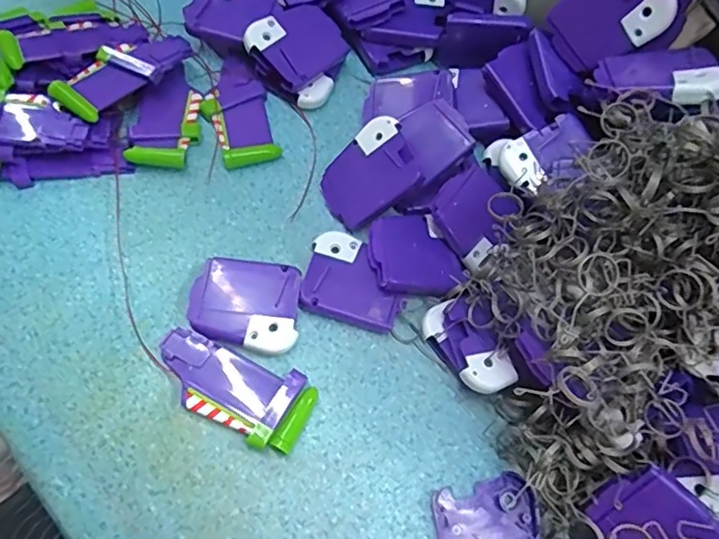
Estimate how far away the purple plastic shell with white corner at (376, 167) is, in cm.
35.8
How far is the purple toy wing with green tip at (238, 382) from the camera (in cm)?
31.3
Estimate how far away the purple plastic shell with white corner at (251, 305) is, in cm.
33.2
